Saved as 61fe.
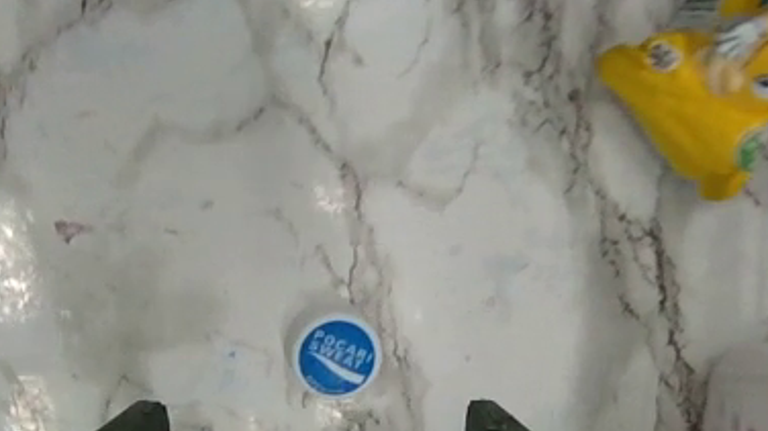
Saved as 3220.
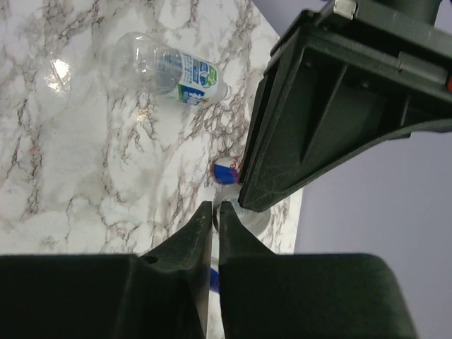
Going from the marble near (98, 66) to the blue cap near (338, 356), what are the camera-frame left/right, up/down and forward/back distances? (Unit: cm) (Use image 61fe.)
right by 7.1; down by 8.7; forward by 1.7

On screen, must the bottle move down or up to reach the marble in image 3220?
down

